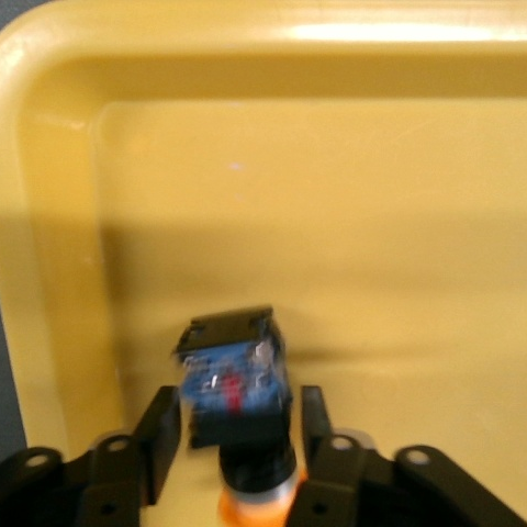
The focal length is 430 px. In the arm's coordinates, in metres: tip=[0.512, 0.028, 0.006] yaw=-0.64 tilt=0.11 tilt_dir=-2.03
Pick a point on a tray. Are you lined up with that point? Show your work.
Tray: pixel (399, 220)
Going straight down, the gripper lands at: (231, 419)
Error right in the picture ≈ 0.065 m
Error up in the picture ≈ 0.076 m
Picture right, in the arm's axes = (cos(yaw), sin(yaw)) = (cos(-0.64), sin(-0.64)) = (0.802, -0.597)
Picture up, in the arm's axes = (-sin(yaw), cos(yaw)) = (0.597, 0.802)
Move = error right * picture right + error up * picture up = 0.065 * (0.802, -0.597) + 0.076 * (0.597, 0.802) = (0.098, 0.022) m
Target = tip + move = (0.512, 0.028) + (0.098, 0.022) = (0.610, 0.050) m
Length of the move = sqrt(0.098^2 + 0.022^2) = 0.100 m
Lined up (within 0.02 m)? 0.100 >= 0.02, so no
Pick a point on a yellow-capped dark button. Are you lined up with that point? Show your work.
Yellow-capped dark button: pixel (232, 384)
Going straight down, the gripper lands at: (231, 419)
Error right in the picture ≈ 0.002 m
Error up in the picture ≈ 0.027 m
Picture right, in the arm's axes = (cos(yaw), sin(yaw)) = (cos(-0.64), sin(-0.64)) = (0.802, -0.597)
Picture up, in the arm's axes = (-sin(yaw), cos(yaw)) = (0.597, 0.802)
Move = error right * picture right + error up * picture up = 0.002 * (0.802, -0.597) + 0.027 * (0.597, 0.802) = (0.018, 0.020) m
Target = tip + move = (0.512, 0.028) + (0.018, 0.020) = (0.530, 0.048) m
Length of the move = sqrt(0.018^2 + 0.020^2) = 0.027 m
Lined up (within 0.02 m)? 0.027 >= 0.02, so no
